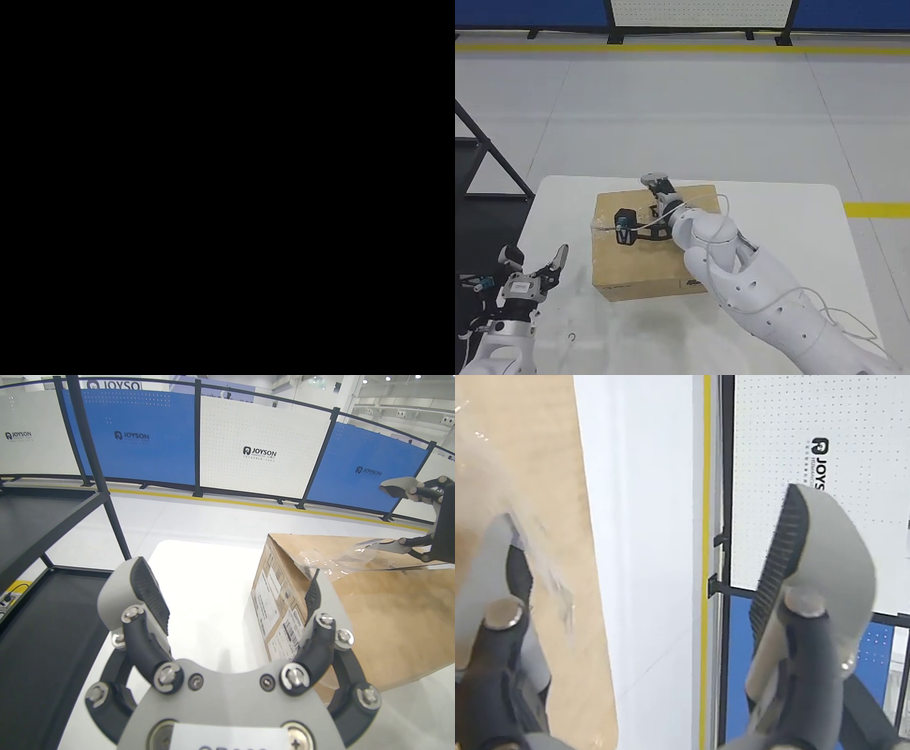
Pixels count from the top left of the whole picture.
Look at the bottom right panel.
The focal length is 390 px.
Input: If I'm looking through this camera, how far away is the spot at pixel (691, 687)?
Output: Close to 251.4 centimetres.
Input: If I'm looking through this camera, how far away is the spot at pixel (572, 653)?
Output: Close to 20.4 centimetres.
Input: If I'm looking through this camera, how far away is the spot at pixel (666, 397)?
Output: Close to 177.7 centimetres.
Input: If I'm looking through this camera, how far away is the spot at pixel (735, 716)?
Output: Close to 284.0 centimetres.
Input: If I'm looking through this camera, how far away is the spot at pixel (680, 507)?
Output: Close to 205.9 centimetres.
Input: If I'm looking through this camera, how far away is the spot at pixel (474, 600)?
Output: Close to 10.0 centimetres.
